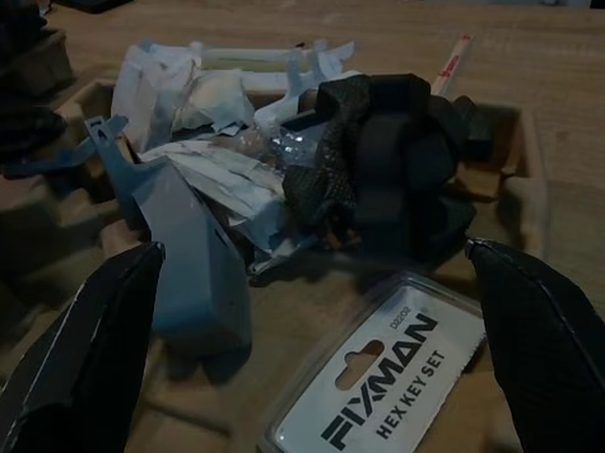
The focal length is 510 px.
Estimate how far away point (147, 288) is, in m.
0.093
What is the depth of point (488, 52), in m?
0.459
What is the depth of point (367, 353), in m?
0.204
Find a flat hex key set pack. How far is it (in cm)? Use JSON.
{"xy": [384, 386], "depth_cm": 19.0}
